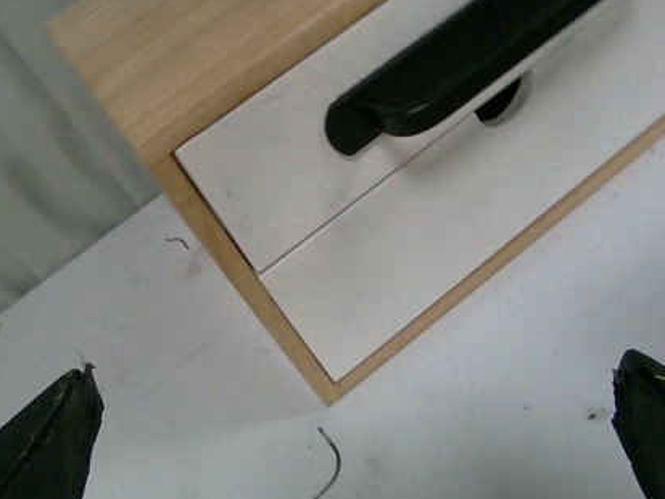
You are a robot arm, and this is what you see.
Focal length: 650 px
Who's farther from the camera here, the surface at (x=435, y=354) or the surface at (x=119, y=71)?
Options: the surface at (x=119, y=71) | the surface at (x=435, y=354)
the surface at (x=435, y=354)
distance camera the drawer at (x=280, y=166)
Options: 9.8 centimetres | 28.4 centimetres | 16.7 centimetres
28.4 centimetres
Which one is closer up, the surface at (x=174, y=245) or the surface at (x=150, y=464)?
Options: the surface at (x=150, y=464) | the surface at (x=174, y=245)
the surface at (x=150, y=464)
